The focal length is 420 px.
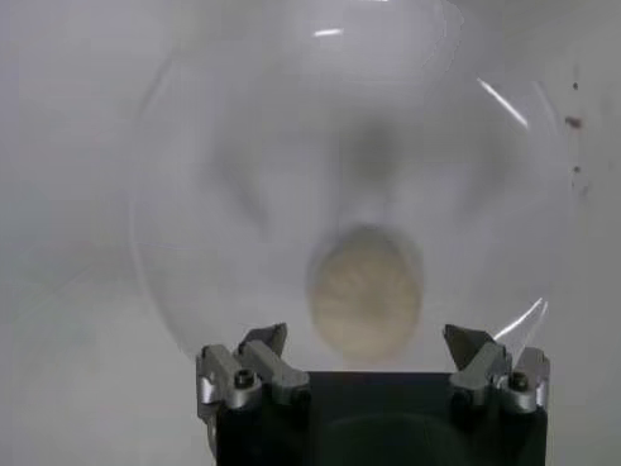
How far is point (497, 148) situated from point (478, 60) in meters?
0.07

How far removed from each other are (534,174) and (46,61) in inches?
14.48

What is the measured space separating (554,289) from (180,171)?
29.9 cm

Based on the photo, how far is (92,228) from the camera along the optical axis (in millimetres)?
308

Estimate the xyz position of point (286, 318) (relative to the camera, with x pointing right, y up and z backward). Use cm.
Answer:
(-1.7, -6.3, -30.8)

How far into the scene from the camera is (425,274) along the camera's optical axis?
309mm

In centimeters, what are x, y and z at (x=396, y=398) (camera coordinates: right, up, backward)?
(3.1, -5.9, -14.5)

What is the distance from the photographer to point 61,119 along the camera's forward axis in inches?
12.11

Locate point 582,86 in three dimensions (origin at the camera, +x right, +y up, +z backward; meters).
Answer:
(0.218, 0.117, -0.312)

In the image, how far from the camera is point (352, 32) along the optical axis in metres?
0.30

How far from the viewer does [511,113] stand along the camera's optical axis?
306mm

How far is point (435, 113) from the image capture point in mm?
307

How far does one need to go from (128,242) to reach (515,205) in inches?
11.46

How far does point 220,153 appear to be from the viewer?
30.2 centimetres

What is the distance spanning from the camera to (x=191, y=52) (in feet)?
1.01

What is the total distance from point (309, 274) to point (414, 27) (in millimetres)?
197

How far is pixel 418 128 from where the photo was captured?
308mm

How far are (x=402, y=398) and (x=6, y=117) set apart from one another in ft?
1.06
